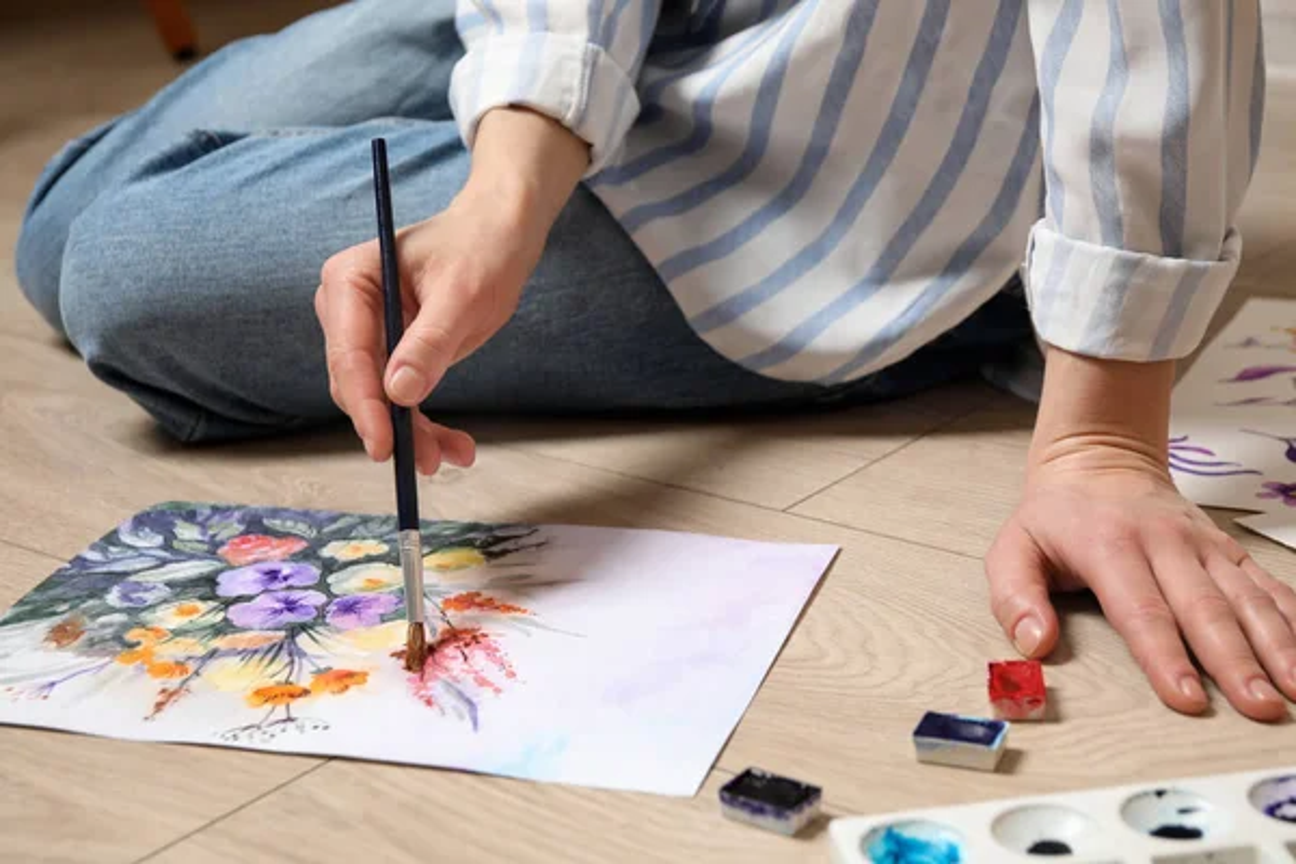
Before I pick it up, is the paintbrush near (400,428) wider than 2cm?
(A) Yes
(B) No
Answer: B
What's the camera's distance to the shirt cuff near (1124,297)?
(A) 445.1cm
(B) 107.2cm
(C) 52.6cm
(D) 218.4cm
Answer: B
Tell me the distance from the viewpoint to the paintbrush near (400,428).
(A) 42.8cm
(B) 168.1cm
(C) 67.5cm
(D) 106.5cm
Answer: D
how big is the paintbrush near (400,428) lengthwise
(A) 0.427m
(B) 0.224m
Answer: B
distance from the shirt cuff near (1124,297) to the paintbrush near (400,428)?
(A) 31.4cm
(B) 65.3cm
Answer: A
